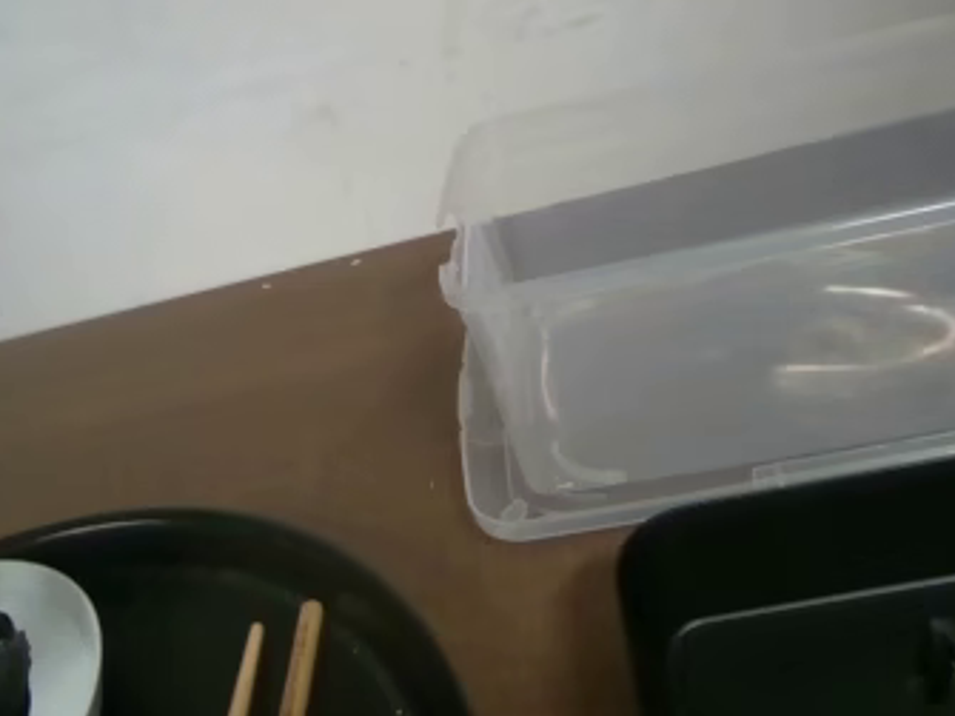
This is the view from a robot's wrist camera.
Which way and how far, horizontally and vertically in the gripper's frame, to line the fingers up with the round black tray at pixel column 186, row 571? Go 11.3 cm to the left and 17.9 cm down.
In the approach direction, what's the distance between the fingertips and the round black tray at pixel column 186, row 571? Still 23.0 cm.
